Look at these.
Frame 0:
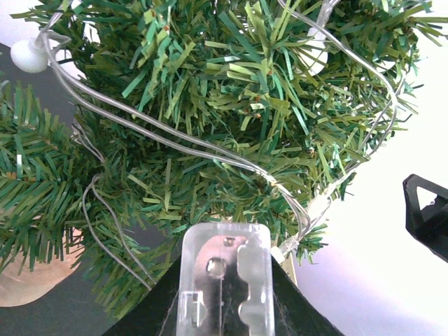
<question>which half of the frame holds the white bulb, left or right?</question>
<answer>Left.</answer>
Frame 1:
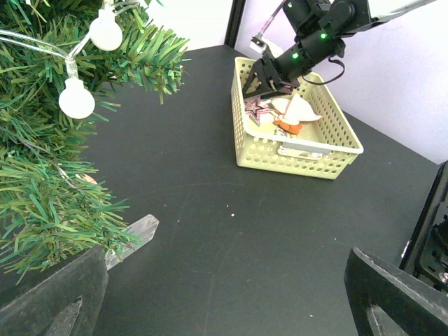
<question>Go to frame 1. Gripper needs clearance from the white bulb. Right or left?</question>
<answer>Right.</answer>
